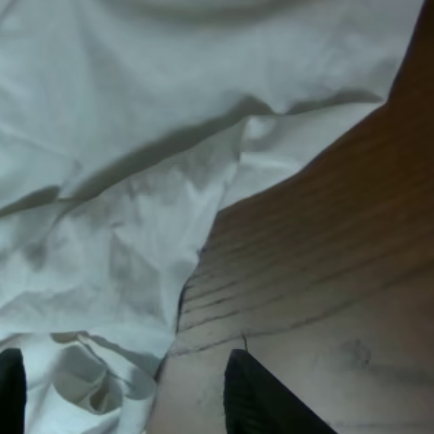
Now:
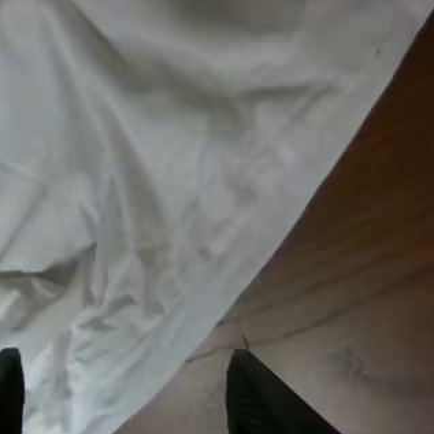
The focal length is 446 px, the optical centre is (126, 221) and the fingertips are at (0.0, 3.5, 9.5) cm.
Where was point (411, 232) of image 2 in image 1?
[419, 225]
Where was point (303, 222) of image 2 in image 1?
[313, 216]
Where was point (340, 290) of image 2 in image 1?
[350, 281]
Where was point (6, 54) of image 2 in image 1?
[34, 36]
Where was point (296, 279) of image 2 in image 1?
[307, 271]
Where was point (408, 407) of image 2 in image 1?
[415, 396]
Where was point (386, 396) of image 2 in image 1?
[394, 385]
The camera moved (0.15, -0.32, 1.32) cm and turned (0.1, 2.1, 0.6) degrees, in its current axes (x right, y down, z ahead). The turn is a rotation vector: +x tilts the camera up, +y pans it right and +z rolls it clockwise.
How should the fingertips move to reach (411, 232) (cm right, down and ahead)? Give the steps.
Same point in image 1: (419, 225)
Lens distortion: small
Without the rotation = (419, 225) rotated by (-0.1, -2.1, -0.6) degrees = (396, 223)
Disparity in x = 396 - 411 = -15 px
Pixels from centre = 396 - 126 = 270 px
Depth = (focal length × move right - pixels from centre × move ahead) / disparity = (446 × 0.15 - 270 × 1.32) / (-15) = (66.9 - 356.4) / (-15) = -289.5 / (-15) = 19.3 cm
Right of the camera ≈ 12.5 cm
Down from the camera ≈ 0.5 cm
From the fingertips = (right, down, depth) - fingertips = (12.5, 0.5, 19.3) - (0.0, 3.5, 9.5) = (12.5, -3.0, 9.8) cm
If I closed now, would that point be between the fingertips? no
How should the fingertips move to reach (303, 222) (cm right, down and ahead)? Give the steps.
Same point in image 1: (313, 216)
Lens distortion: small
Without the rotation = (313, 216) rotated by (-0.1, -2.1, -0.6) degrees = (294, 215)
Disparity in x = 294 - 303 = -9 px, too small to triangulate
Depth by eye ≈ 19.9 cm
Right of the camera = (x - centre x) × depth / focal length = (303 - 126) × 19.9 / 446 = 7.9 cm
Down from the camera = (y - centre y) × depth / focal length = (222 - 221) × 19.9 / 446 = 0.0 cm
From the fingertips = (right, down, depth) - fingertips = (7.9, 0.0, 19.9) - (0.0, 3.5, 9.5) = (7.9, -3.5, 10.4) cm
If I closed now, would that point be between the fingertips? no
